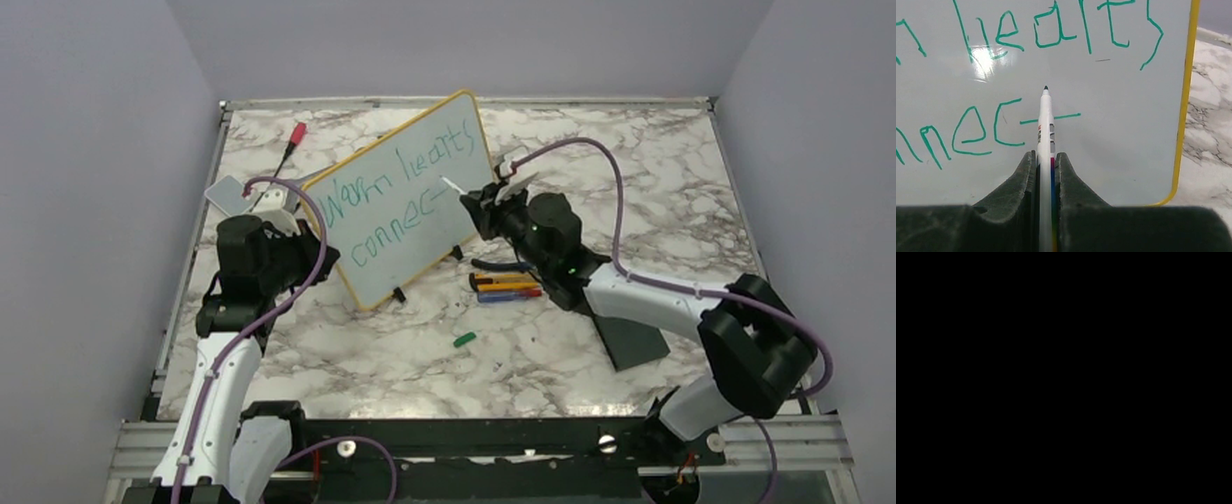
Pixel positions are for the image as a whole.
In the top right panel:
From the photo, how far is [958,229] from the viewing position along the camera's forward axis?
3.8 cm

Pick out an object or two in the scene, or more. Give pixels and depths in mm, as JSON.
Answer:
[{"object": "white marker", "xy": [1045, 136], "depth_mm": 153}]

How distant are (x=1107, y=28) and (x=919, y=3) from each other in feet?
0.43

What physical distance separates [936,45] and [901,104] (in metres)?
0.06

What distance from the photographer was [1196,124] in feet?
1.21

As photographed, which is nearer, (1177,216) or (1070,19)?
(1177,216)

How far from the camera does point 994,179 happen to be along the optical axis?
0.26 meters

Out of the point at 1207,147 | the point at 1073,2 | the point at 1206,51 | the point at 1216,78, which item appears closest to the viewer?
the point at 1073,2

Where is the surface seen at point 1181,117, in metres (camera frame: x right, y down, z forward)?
(0.102, -0.008, 0.236)

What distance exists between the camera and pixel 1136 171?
0.858ft

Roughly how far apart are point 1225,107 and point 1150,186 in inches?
7.72

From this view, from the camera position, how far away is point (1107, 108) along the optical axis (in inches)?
8.92

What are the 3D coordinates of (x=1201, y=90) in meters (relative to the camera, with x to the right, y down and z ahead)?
(0.204, -0.052, 0.399)

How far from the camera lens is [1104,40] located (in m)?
0.20

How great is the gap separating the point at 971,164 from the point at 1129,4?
18.9 cm

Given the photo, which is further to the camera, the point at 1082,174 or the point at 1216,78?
the point at 1216,78

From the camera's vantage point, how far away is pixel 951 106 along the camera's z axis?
0.716 ft

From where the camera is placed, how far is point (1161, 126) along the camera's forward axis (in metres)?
0.24
